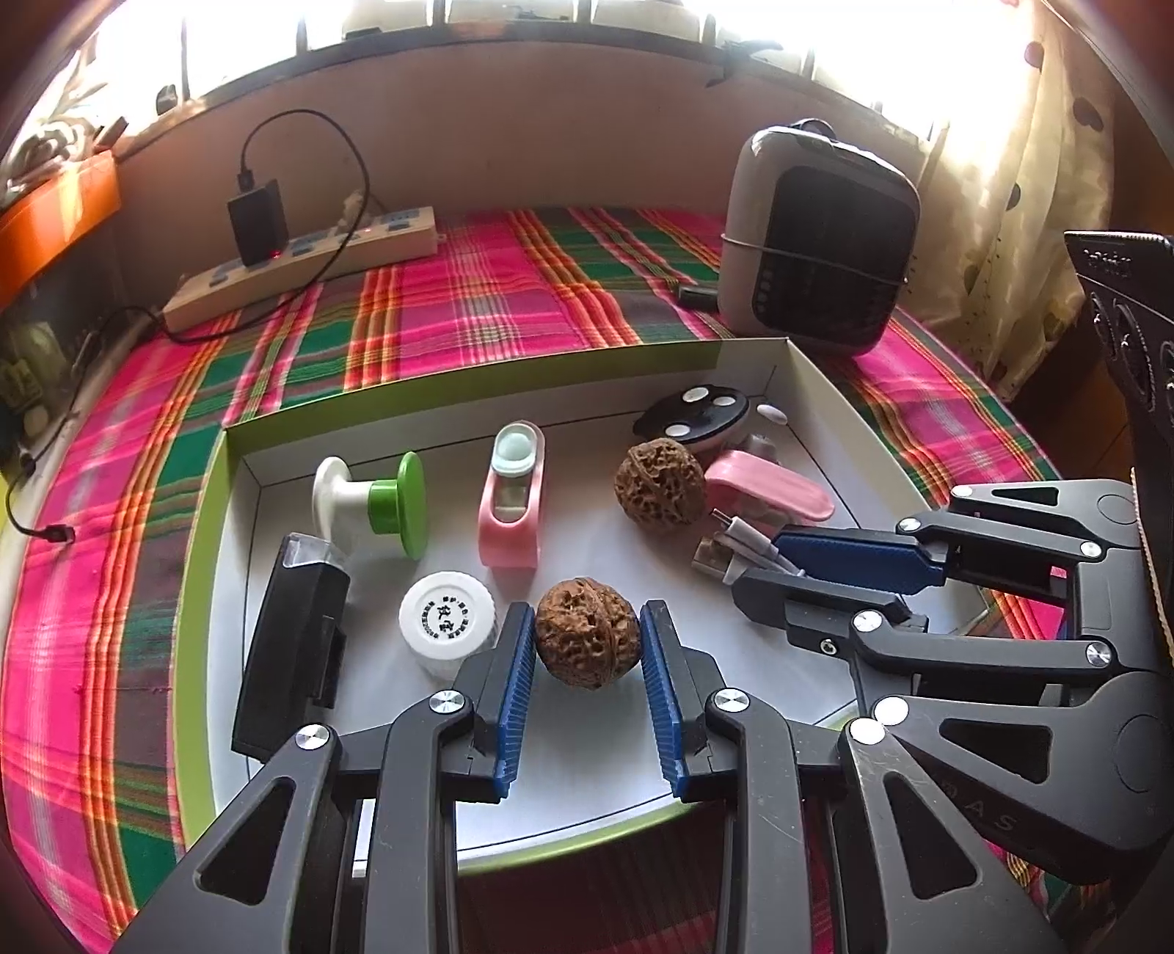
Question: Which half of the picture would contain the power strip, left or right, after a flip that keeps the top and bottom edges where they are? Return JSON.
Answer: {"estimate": "right"}

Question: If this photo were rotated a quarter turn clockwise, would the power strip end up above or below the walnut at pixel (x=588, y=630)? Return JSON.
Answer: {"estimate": "above"}

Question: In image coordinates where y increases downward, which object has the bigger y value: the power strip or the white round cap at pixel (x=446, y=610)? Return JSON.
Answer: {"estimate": "the white round cap"}

